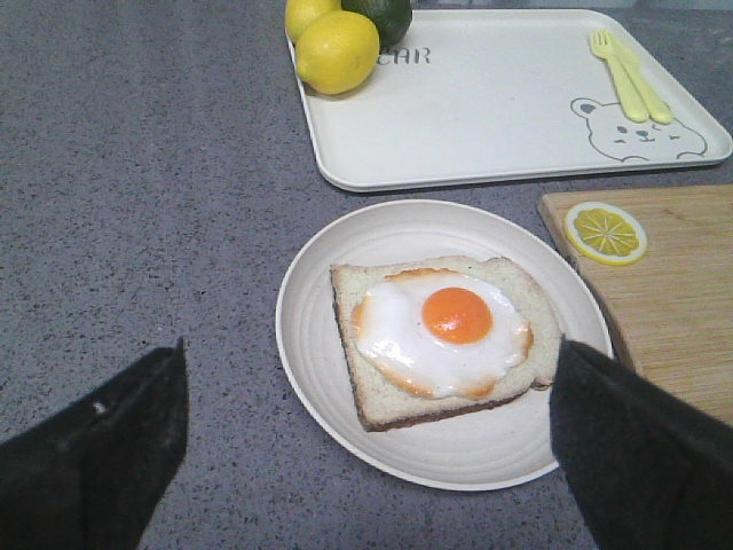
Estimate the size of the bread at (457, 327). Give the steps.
True size: about 13.5 cm
Endpoints: (344, 352), (552, 307)
Size in the image = sqrt((552 - 344)^2 + (352 - 307)^2) = 213 px
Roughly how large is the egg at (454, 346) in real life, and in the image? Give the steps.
True size: about 9.0 cm
Endpoints: (386, 277), (494, 386)
Size in the image = sqrt((494 - 386)^2 + (386 - 277)^2) = 153 px
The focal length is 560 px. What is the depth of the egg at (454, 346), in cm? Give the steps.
Depth = focal length * true size / size in the image = 560 * 9.0 / 153 = 32.9 cm
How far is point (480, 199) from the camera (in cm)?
44.4
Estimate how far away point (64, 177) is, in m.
0.412
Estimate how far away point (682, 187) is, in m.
0.452
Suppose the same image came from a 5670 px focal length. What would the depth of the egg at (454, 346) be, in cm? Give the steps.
Depth = focal length * true size / size in the image = 5670 * 9.0 / 153 = 333.5 cm
